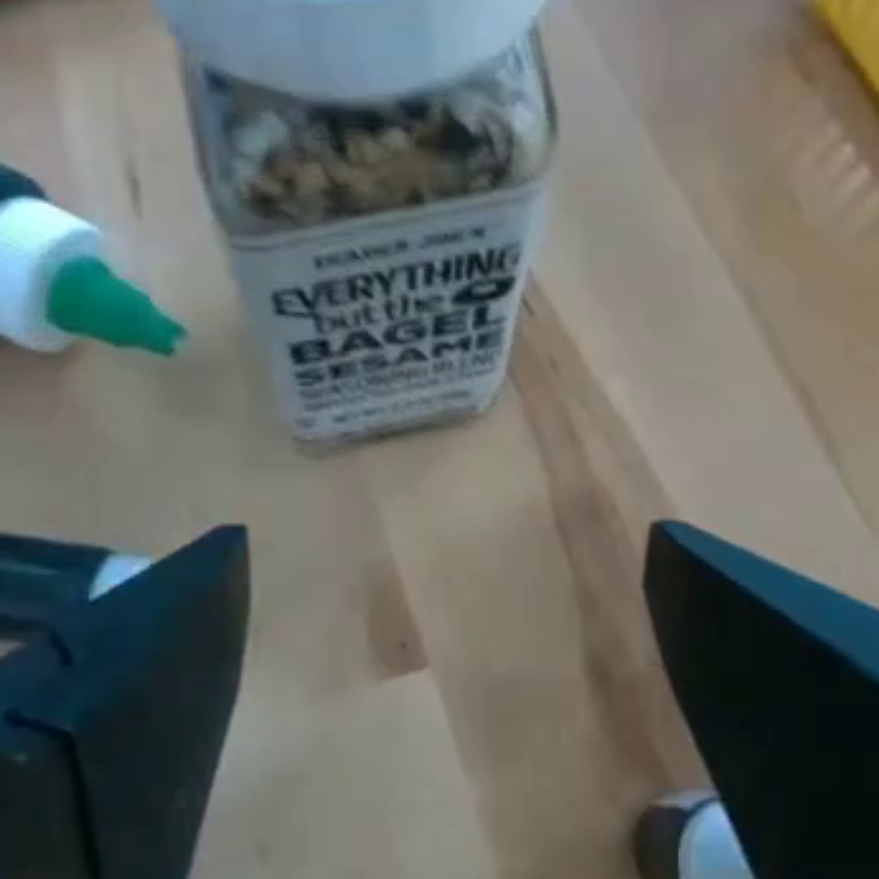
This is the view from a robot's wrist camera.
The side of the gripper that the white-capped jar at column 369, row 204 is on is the left.
